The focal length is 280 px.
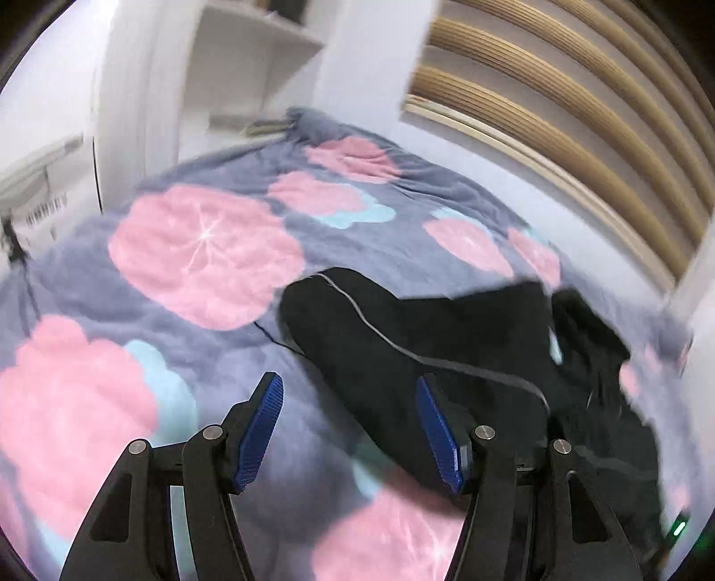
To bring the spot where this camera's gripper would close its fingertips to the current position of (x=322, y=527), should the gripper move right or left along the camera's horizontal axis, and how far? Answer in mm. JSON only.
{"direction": "left", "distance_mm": 23}

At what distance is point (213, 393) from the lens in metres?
0.233

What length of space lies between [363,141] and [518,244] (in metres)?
0.566

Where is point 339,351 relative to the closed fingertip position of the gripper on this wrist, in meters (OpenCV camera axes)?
(-0.010, 0.006, 0.114)

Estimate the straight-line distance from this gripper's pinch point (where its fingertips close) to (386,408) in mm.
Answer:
93

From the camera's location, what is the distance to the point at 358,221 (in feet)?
1.741

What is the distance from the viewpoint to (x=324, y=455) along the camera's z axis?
0.217m

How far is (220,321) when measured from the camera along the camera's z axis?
0.965 feet

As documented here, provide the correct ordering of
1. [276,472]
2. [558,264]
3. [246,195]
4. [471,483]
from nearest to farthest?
1. [471,483]
2. [276,472]
3. [246,195]
4. [558,264]

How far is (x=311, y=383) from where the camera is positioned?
27.0 centimetres

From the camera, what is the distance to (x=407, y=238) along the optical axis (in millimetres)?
527

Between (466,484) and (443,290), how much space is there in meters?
0.397

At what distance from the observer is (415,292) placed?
413 millimetres

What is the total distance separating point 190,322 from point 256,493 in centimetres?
19.7

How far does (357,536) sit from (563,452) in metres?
0.188

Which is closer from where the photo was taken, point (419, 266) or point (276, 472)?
point (276, 472)

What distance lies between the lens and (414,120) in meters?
0.720

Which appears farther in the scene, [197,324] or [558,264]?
[558,264]

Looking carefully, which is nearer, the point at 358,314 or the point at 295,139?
the point at 358,314

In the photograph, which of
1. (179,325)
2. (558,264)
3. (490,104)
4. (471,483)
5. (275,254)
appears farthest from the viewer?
(558,264)

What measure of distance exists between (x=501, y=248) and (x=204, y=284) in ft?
2.168

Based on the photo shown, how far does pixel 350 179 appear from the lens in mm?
698

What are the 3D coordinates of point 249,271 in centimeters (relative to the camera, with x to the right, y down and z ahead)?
(-14.1, -4.7, 36.2)

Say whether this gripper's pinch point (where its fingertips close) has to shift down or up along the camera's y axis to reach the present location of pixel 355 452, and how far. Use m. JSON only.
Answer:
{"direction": "down", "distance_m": 0.096}

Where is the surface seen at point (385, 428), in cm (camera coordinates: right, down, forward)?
(2.6, 9.5, 20.1)

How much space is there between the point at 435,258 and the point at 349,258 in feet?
0.559

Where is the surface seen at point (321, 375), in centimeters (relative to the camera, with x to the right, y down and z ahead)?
(-3.1, 7.1, 27.9)
